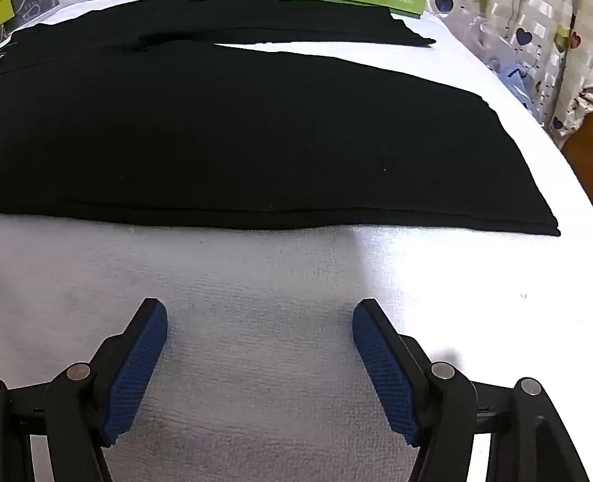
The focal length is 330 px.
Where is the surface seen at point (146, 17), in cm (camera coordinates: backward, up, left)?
(-28.8, 25.7, 16.6)

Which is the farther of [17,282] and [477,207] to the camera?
[477,207]

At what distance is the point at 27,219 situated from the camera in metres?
0.131

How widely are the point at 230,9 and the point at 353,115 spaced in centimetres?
24.7

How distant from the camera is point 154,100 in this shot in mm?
193

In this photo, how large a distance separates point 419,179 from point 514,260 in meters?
0.069

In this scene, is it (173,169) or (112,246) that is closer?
(112,246)

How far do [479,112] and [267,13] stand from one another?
25.7 cm

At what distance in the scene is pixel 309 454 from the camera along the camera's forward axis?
9.2 cm

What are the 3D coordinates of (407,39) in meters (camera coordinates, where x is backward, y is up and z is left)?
(-0.322, 0.231, -0.139)

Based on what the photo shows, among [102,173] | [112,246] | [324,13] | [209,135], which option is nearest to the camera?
[112,246]

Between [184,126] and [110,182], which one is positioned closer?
[110,182]

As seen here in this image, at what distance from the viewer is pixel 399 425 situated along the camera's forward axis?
2.87 inches

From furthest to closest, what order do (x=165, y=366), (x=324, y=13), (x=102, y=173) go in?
(x=324, y=13), (x=102, y=173), (x=165, y=366)

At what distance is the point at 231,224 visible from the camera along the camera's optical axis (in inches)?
5.60

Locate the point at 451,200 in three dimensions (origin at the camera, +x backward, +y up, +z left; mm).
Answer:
(-163, 21, -84)

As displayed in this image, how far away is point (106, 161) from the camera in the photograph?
0.156 metres

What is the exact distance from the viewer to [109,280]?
4.73 inches

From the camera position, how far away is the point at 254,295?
125 millimetres

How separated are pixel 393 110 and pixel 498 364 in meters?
0.171

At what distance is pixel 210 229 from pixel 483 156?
179 mm

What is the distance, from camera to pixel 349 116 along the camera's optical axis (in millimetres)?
198

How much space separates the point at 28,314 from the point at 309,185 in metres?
0.143
